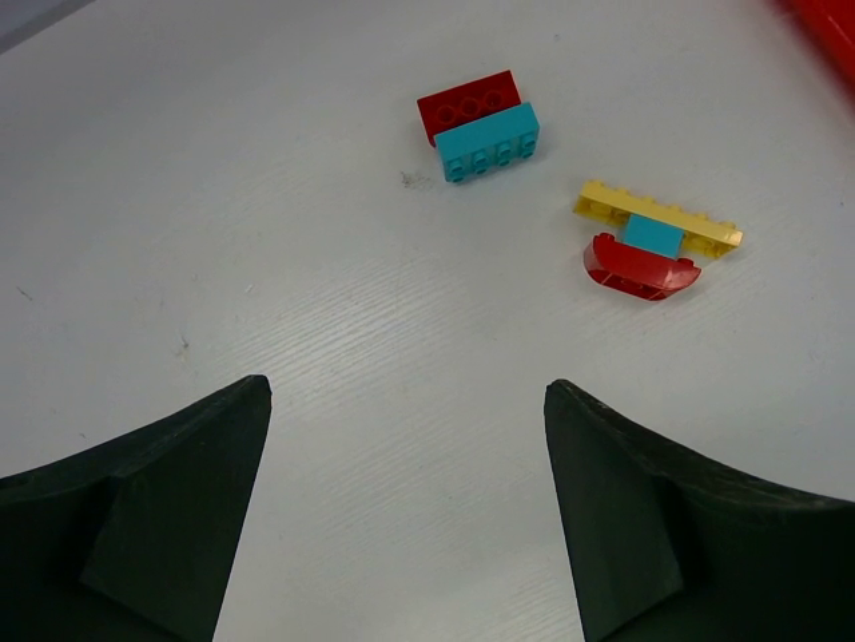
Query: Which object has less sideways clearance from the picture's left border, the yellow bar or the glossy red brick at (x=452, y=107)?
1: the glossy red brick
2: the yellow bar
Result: 1
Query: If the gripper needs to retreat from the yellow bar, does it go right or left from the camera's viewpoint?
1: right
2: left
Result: 2
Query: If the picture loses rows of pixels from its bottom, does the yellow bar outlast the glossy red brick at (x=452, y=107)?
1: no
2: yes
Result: 1
